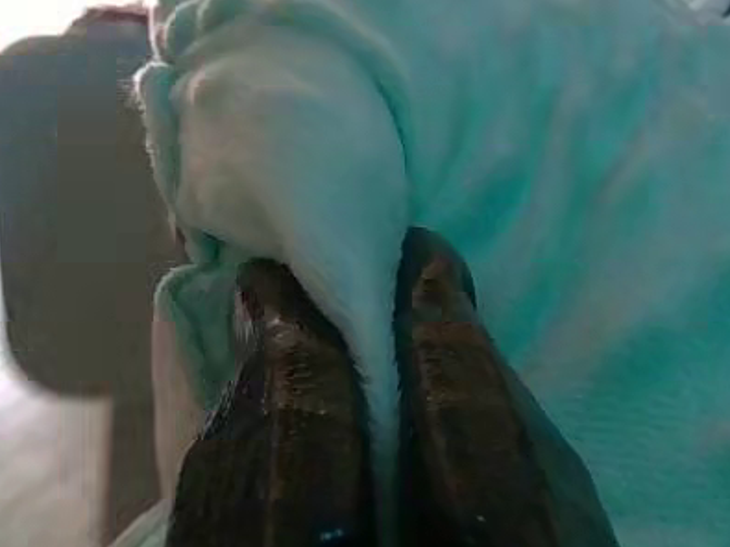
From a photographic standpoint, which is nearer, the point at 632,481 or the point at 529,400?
the point at 529,400

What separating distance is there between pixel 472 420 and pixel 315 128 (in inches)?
1.52

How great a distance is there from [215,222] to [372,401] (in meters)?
0.036

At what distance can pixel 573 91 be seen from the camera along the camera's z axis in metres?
0.136

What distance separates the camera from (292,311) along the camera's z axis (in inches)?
2.87

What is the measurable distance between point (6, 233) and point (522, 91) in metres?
0.298

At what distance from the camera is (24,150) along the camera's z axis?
1.117ft

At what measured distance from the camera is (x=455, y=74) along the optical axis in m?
0.119

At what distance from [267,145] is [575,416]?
53mm

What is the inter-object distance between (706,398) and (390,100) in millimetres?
59

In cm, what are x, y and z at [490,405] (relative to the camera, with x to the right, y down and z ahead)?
(1.1, 1.1, 6.6)

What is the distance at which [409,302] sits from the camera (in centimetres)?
7.6

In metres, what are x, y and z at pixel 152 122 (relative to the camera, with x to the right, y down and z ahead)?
(-0.034, -0.024, 0.116)

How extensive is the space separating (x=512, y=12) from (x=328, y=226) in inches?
3.19

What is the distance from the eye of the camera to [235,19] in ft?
0.367

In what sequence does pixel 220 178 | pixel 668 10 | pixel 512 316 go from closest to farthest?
pixel 220 178
pixel 512 316
pixel 668 10

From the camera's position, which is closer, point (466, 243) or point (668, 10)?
point (466, 243)

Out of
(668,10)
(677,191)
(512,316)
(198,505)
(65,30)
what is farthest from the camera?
(65,30)

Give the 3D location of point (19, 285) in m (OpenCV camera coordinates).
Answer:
(-0.170, 0.006, 0.354)

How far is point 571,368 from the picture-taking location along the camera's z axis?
105mm

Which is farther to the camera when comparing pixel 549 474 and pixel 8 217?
pixel 8 217

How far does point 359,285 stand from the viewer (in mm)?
74

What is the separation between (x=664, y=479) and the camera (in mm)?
94
